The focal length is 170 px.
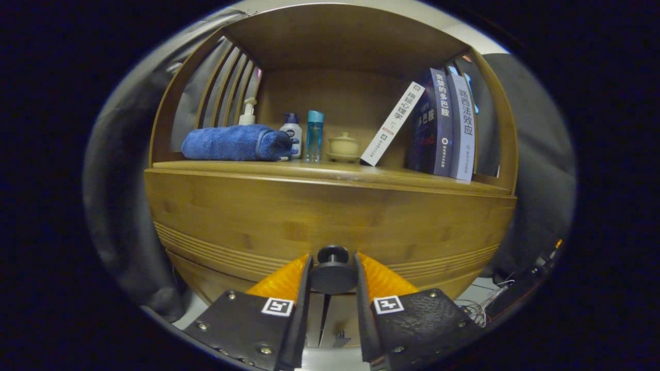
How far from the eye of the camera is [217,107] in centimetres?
25.6

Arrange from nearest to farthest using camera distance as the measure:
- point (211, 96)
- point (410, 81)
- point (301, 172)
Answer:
1. point (301, 172)
2. point (211, 96)
3. point (410, 81)

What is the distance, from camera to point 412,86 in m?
0.278

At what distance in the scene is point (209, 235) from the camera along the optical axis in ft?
0.494

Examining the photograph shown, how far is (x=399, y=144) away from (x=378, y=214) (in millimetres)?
402

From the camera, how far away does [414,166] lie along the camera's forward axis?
1.237 ft

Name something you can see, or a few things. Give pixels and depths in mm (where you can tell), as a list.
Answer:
- wooden countertop (412,178)
- round dark knob (332,273): 109 mm
- blue bottle (314,135): 406 mm
- folded blue towel (234,142): 193 mm
- leaning white book (393,123): 301 mm
- pump bottle (248,112): 365 mm

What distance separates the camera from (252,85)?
1.259 feet

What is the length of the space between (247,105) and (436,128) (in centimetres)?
46.3

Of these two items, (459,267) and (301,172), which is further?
(459,267)

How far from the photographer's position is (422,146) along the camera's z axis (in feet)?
1.087

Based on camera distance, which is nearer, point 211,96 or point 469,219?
point 469,219

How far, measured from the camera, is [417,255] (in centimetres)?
16.3

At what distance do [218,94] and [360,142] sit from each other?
0.422 m

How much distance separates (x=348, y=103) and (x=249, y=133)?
1.253ft

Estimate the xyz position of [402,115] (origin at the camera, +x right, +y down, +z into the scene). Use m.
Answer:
(0.143, -0.182, 0.294)

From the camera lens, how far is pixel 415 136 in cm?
37.6

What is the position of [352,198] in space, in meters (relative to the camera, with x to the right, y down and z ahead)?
(0.017, 0.006, 0.145)
